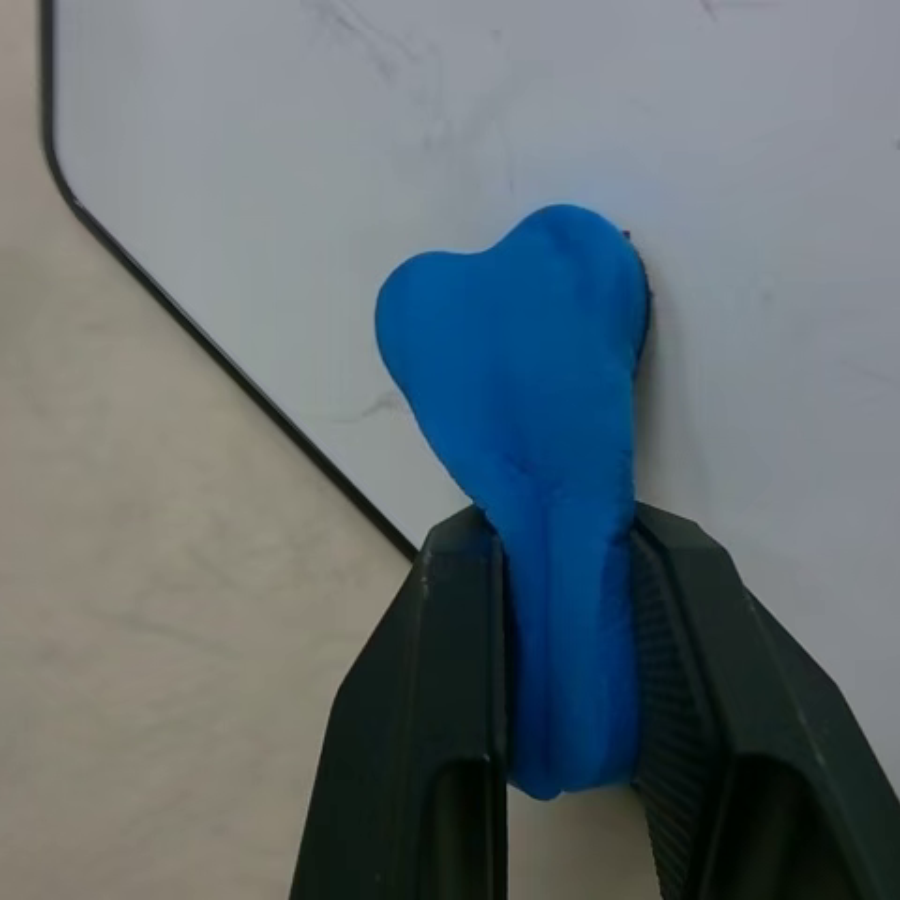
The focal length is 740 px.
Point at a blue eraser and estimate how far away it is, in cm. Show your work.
Location: (510, 342)
Endpoints: (492, 248), (639, 728)
Size in the image = sqrt((639 - 492)^2 + (728 - 248)^2) = 502 px
True size ≈ 6.1 cm
Distance = focal length * true size / size in the image = 740 * 6.1 / 502 = 9.0 cm
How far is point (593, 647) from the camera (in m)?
0.078
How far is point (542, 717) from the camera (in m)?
0.079
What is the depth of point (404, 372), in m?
0.098
